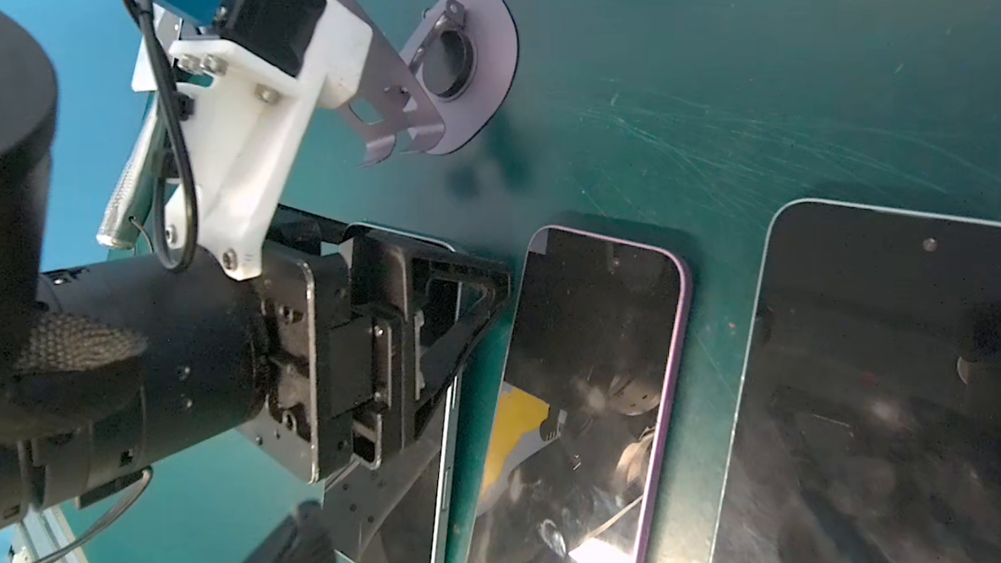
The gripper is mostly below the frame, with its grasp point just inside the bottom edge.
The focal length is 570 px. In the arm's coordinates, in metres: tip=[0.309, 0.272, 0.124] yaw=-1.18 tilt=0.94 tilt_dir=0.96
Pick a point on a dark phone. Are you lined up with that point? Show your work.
Dark phone: pixel (892, 400)
Going straight down, the gripper lands at: (740, 457)
Gap right in the picture ≈ 0.043 m
Gap up in the picture ≈ 0.016 m
Picture right, in the arm's axes = (cos(yaw), sin(yaw)) = (cos(-1.18), sin(-1.18)) = (0.381, -0.925)
Picture up, in the arm's axes = (-sin(yaw), cos(yaw)) = (0.925, 0.381)
Move = gap right × picture right + gap up × picture up = 0.043 × (0.381, -0.925) + 0.016 × (0.925, 0.381) = (0.031, -0.034) m
Goal = tip + move = (0.309, 0.272) + (0.031, -0.034) = (0.340, 0.238) m
Length of the move = √(0.031² + (-0.034)²) = 0.046 m
Lined up (within 0.02 m)? 0.046 ≥ 0.02, so no
